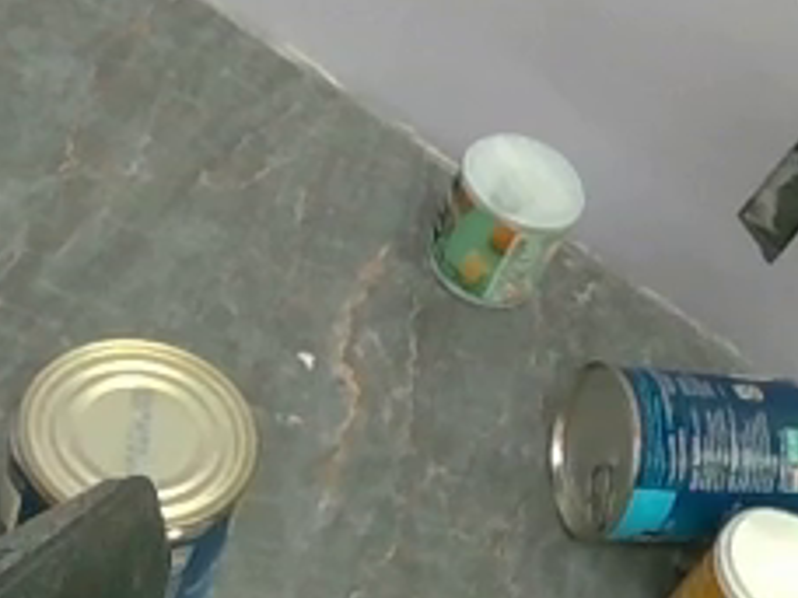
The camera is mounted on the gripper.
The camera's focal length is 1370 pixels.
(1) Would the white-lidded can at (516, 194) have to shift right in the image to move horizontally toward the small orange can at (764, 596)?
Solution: Yes.
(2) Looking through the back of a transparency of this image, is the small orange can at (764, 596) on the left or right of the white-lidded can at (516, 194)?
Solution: Left.
